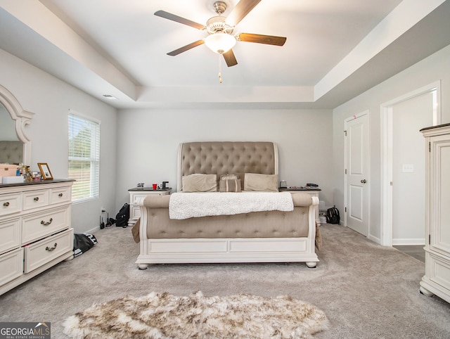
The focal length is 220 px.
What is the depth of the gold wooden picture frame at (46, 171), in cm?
287.9
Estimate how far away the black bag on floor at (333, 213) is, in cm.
464.1
